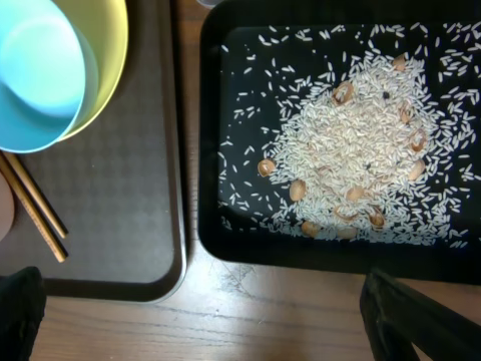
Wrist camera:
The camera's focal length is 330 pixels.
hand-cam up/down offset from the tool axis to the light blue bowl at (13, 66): Up 4.3 centimeters.
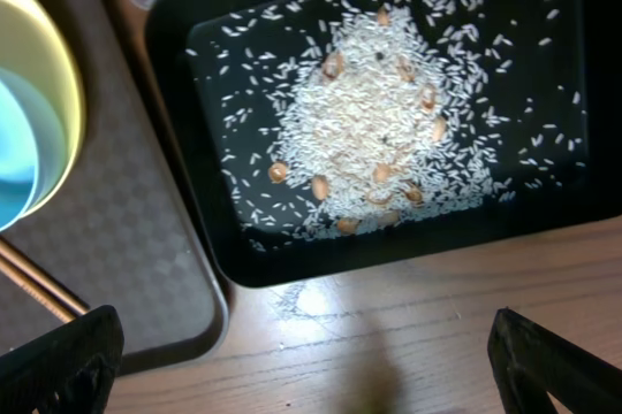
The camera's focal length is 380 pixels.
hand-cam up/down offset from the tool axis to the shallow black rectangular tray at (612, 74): Up 5.1 centimeters.
